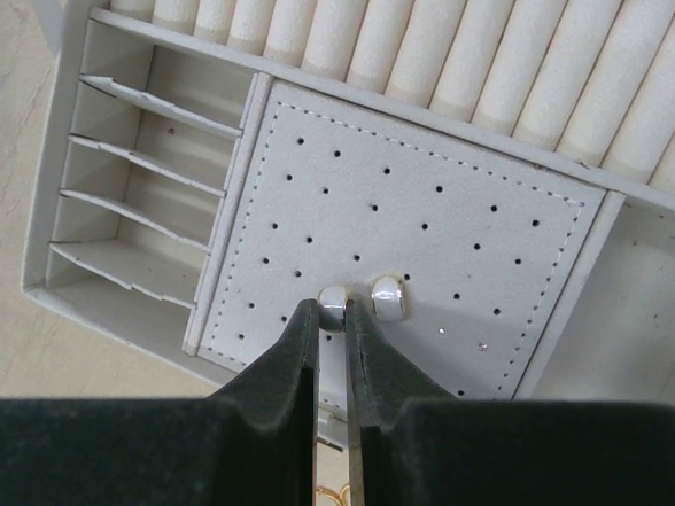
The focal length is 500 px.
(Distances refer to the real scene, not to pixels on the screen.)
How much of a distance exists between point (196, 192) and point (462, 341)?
119mm

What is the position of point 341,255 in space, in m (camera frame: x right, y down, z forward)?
(0.001, 0.001, 0.157)

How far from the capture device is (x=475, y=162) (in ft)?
0.466

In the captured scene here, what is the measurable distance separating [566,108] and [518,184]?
0.025m

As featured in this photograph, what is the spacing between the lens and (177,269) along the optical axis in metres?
0.201

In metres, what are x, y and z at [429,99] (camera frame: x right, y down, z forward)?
(0.028, -0.046, 0.149)

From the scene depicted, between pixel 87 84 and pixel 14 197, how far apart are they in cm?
14.7

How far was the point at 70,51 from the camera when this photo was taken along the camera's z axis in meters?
0.158

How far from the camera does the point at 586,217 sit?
0.448 ft

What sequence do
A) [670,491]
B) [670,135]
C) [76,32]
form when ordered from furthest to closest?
[76,32] → [670,135] → [670,491]

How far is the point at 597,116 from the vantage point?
0.137m

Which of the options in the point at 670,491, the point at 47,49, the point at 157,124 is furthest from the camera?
the point at 47,49

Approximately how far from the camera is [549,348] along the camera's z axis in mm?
143

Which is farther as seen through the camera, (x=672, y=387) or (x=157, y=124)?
(x=157, y=124)

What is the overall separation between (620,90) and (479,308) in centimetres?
7.1

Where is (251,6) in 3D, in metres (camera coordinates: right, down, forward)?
(-0.027, -0.077, 0.156)

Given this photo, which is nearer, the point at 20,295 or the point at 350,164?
the point at 350,164

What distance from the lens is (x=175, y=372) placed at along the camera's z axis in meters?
0.269

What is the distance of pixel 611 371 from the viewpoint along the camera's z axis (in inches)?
6.79

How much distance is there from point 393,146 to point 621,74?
0.064 metres

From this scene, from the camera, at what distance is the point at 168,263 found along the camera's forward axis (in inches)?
8.03

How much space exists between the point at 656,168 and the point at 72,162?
0.184 metres

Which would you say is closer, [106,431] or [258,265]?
[106,431]
